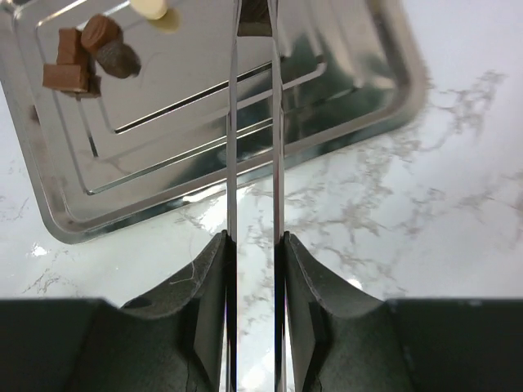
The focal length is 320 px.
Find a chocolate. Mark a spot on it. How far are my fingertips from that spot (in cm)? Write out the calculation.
Where the fingertips would meet: at (255, 241), depth ≈ 14.9 cm
Chocolate: at (102, 30), depth ≈ 27.7 cm
Ahead = object depth − fingertip depth = 27.7 − 14.9 = 12.8 cm
Right of the fingertips ≈ -13.6 cm
Down from the fingertips ≈ -16.7 cm
Total distance = √(ahead² + right² + down²) = √(12.8² + (-13.6)² + (-16.7)²) = 25.1 cm
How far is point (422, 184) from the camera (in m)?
0.24
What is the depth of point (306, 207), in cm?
26.0
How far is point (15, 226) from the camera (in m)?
0.31
